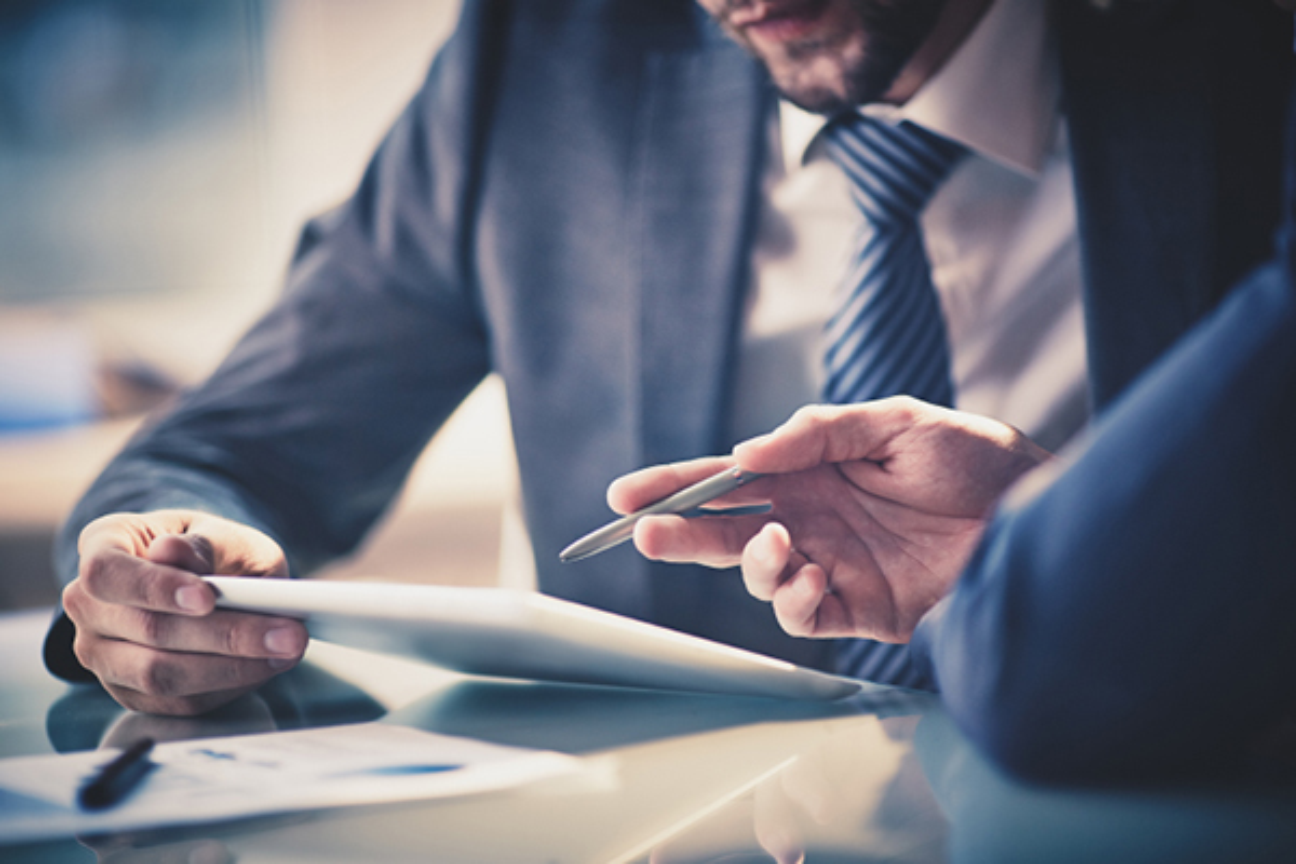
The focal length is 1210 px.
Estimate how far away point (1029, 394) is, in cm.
65.2
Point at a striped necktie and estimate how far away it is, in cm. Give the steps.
Location: (888, 307)
Edges: (880, 679), (893, 126)
Apparent size = sqrt((893 - 880)^2 + (679 - 126)^2) = 553 px
Actual size ≈ 29.0 cm
Distance from the camera = focal length * actual size / apparent size = 1210 * 29.0 / 553 = 63.5 cm
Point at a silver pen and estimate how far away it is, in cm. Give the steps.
Location: (657, 508)
Edges: (560, 558), (757, 474)
Apparent size = sqrt((757 - 560)^2 + (558 - 474)^2) = 214 px
Actual size ≈ 7.9 cm
Distance from the camera = focal length * actual size / apparent size = 1210 * 7.9 / 214 = 44.7 cm
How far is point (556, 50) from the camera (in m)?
0.720
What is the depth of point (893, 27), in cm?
65.1
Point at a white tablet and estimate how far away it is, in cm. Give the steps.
Location: (523, 636)
Edges: (206, 577), (854, 687)
Apparent size = sqrt((854 - 206)^2 + (687 - 577)^2) = 657 px
Actual size ≈ 20.7 cm
Distance from the camera = focal length * actual size / apparent size = 1210 * 20.7 / 657 = 38.1 cm
